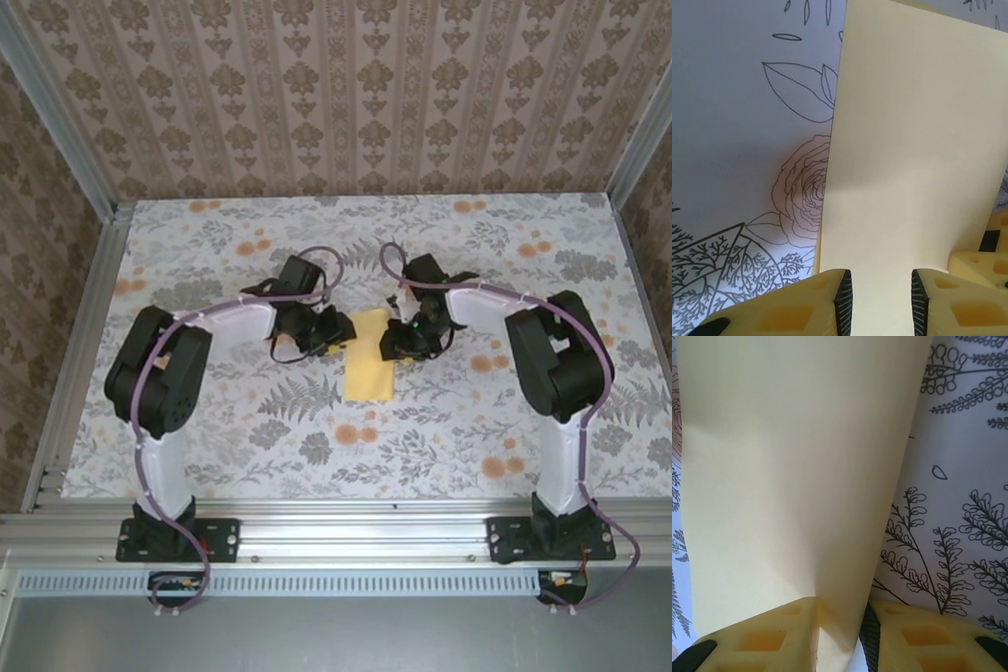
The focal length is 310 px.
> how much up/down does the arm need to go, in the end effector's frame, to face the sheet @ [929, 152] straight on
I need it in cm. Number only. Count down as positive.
-2.1
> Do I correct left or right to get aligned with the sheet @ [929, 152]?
right
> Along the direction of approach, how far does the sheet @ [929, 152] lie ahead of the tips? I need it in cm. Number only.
5.1
